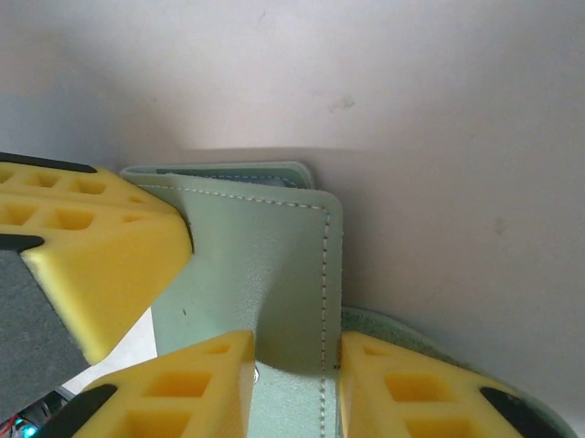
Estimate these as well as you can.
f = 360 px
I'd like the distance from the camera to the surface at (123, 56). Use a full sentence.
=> The surface at (123, 56) appears at a camera distance of 4.3 inches.
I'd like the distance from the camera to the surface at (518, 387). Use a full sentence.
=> The surface at (518, 387) appears at a camera distance of 3.2 inches.
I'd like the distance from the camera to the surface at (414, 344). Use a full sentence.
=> The surface at (414, 344) appears at a camera distance of 3.4 inches.
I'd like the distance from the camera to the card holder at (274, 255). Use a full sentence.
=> The card holder at (274, 255) appears at a camera distance of 3.5 inches.
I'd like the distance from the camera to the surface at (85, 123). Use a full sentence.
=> The surface at (85, 123) appears at a camera distance of 5.2 inches.
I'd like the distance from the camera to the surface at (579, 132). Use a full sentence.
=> The surface at (579, 132) appears at a camera distance of 2.3 inches.
